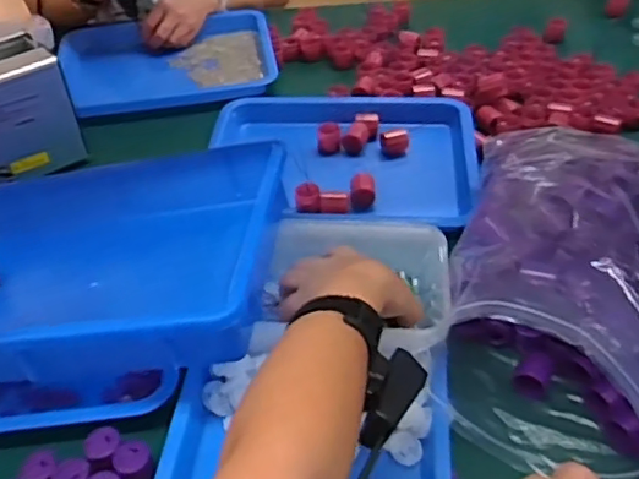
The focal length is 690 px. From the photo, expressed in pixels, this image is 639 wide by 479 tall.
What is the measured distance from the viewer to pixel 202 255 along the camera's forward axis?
2.176ft

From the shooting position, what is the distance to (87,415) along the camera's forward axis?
0.574m

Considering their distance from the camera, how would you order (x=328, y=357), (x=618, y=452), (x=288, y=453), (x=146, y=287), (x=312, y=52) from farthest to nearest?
(x=312, y=52) → (x=146, y=287) → (x=618, y=452) → (x=328, y=357) → (x=288, y=453)

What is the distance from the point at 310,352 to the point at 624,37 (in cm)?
101.5

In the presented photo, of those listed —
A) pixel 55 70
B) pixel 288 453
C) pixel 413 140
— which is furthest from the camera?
pixel 413 140

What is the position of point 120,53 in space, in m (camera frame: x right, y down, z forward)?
(-0.338, -0.316, 1.163)

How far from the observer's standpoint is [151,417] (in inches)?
22.81

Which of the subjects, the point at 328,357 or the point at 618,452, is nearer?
the point at 328,357

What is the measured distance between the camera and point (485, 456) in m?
0.556

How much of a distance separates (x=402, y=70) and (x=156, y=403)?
0.655m

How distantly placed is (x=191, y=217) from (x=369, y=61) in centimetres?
49.9

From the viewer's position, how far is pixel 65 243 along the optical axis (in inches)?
27.84

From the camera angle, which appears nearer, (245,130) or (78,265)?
(78,265)

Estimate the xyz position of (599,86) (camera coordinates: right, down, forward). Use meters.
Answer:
(0.386, -0.211, 0.951)

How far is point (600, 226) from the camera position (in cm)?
59.3

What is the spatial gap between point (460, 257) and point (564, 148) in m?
0.153

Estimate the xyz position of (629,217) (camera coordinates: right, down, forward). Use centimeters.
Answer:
(26.1, -1.9, 58.2)

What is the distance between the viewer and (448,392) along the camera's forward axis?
588mm

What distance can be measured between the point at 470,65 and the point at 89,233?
1.991 ft

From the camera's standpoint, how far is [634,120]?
0.922 m

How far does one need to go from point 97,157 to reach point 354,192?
14.04 inches

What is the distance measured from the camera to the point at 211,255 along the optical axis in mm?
660

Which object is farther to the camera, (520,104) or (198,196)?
(520,104)
